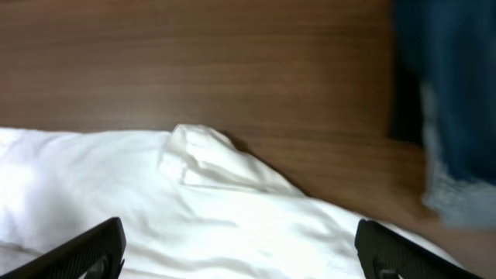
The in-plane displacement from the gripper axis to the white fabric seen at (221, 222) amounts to 3 cm to the left and 14 cm down.
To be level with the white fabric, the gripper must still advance 15 cm.
